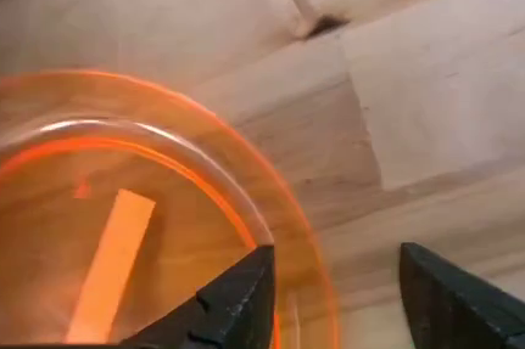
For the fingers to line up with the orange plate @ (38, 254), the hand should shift 103 millimeters left.
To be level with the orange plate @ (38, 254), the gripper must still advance 25 millimeters.
